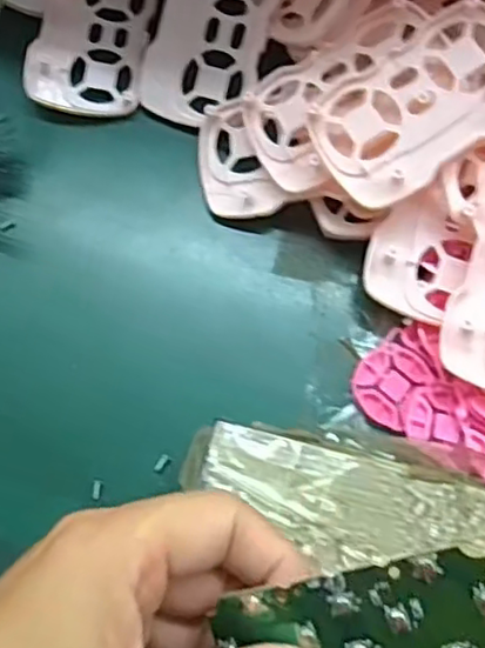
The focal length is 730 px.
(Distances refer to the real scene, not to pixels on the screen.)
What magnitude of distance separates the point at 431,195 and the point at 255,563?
167 millimetres

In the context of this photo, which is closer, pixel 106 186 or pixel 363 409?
pixel 363 409

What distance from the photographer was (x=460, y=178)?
29.8 centimetres

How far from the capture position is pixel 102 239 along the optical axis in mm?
321

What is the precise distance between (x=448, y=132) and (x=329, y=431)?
0.124 meters

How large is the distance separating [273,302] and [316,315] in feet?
0.062

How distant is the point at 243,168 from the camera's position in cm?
31.9

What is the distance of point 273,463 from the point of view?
0.267 m

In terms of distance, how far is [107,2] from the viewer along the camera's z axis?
34.8 cm

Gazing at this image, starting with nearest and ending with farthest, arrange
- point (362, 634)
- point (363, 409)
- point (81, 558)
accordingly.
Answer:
point (81, 558), point (362, 634), point (363, 409)

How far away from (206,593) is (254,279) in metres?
0.139

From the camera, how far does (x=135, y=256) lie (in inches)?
12.55

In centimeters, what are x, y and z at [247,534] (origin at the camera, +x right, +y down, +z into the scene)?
(0.1, 5.5, 20.5)

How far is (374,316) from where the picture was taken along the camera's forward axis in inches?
12.17

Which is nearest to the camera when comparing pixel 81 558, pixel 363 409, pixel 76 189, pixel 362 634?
pixel 81 558

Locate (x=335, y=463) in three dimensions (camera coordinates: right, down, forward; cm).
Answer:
(3.2, 4.8, 26.8)

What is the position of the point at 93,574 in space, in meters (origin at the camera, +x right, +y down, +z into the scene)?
(-0.034, 0.057, 0.175)

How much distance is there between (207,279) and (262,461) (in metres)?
0.086

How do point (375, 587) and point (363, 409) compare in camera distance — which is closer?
point (375, 587)

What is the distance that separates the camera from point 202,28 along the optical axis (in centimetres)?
32.4

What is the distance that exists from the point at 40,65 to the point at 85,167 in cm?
5.5

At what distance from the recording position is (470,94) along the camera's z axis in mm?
283
